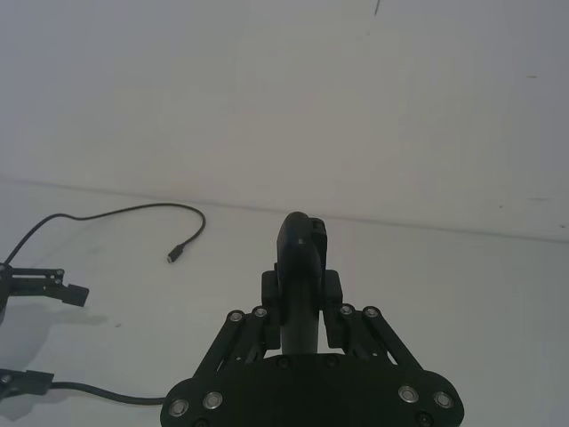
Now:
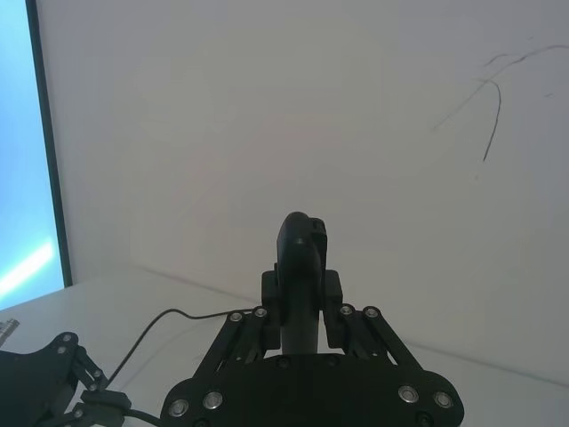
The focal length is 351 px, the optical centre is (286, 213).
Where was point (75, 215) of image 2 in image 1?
out of view
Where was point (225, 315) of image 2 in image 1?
[121, 213]
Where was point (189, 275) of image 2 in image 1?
[75, 180]
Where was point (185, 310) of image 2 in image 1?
[72, 213]
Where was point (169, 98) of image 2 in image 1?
out of view
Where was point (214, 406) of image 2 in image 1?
on the gripper
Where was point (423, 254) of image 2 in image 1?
[321, 123]
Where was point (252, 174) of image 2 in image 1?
[129, 47]
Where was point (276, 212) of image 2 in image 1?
[164, 91]
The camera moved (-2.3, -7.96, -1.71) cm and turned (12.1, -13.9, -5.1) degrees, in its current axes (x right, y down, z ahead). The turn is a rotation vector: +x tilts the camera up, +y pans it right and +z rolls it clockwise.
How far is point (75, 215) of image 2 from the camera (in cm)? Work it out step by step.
In image 1: out of view, so can't triangulate
Depth ≈ 93.1 cm
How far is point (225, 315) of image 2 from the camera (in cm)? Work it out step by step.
In image 1: (121, 213)
Lens distortion: small
With the camera's turn undone = (121, 213) rotated by (-12.1, 13.9, 5.1) degrees = (212, 275)
Parallax in y = 275 − 315 = -40 px
Pixels from centre = 275 − 213 = 62 px
Depth = (focal length × move down − pixels from centre × move ahead) / parallax = (351 × (-7.96) − 62 × (-1.71)) / (-40) = (-2793.96 − (-106.02)) / (-40) = -2687.94 / (-40) = 67.2 cm
